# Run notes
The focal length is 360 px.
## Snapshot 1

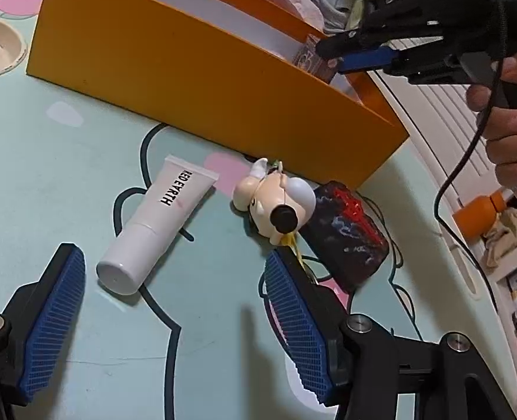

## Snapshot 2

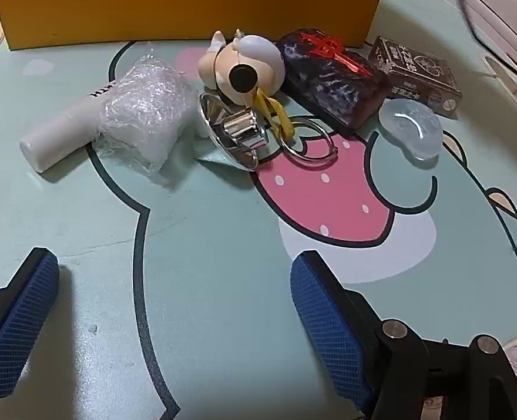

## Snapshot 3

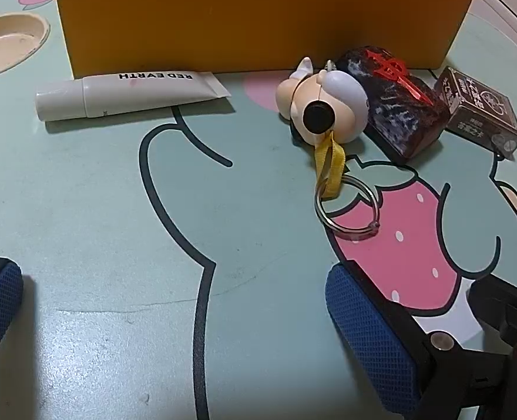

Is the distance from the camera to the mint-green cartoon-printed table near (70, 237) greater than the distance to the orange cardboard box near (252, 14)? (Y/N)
N.
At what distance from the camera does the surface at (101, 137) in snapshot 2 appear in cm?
Roughly 14 centimeters.
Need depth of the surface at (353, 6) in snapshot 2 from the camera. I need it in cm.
Roughly 19 centimeters.
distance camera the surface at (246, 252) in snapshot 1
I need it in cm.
Roughly 17 centimeters.
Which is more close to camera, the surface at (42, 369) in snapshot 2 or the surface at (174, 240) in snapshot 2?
The surface at (42, 369) in snapshot 2.
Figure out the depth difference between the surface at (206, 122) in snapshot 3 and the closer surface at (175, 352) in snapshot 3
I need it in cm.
Roughly 5 centimeters.
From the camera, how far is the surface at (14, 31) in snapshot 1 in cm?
Roughly 17 centimeters.
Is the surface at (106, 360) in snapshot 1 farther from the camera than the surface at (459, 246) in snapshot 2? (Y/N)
N.
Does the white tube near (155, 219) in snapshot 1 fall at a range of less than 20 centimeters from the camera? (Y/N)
Y.
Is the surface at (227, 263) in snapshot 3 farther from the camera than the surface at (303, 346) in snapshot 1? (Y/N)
Y.
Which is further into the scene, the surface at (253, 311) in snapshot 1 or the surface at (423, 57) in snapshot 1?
The surface at (423, 57) in snapshot 1.
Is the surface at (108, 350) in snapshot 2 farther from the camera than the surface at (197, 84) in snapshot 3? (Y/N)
N.
